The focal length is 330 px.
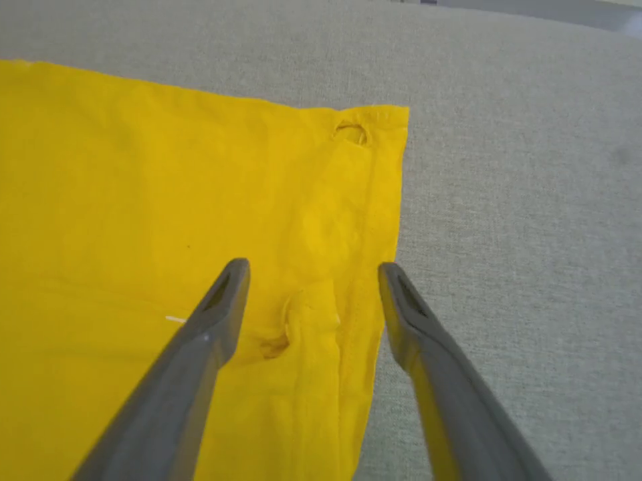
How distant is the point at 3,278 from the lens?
0.475 feet

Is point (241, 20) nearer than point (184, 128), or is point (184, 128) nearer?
point (184, 128)

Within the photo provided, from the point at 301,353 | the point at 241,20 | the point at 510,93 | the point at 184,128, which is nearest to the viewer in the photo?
the point at 301,353

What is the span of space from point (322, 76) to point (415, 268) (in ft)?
0.465

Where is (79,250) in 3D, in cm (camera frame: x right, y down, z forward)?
(-11.8, 0.5, 15.3)

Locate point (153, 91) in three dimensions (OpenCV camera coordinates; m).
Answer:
(-0.103, -0.092, 0.197)

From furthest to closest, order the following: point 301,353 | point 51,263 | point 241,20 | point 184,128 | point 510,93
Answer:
point 241,20 > point 510,93 > point 184,128 > point 51,263 > point 301,353

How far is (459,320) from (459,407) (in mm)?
98

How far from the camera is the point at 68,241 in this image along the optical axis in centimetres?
15.5

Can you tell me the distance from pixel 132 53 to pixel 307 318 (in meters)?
0.226

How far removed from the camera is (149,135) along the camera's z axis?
183 mm

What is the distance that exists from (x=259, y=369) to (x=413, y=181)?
0.124 meters

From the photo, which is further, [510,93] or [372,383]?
[510,93]

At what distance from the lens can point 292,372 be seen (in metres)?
0.127

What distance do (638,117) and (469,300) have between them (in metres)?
0.192

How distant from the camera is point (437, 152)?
0.194m

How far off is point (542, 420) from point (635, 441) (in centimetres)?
4.3

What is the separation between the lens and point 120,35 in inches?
9.19

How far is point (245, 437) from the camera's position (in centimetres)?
12.3

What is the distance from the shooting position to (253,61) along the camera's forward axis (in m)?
0.223

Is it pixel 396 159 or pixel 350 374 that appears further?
pixel 396 159

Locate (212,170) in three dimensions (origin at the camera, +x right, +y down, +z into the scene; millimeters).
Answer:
(-58, -38, 176)

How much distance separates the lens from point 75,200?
16.4 cm
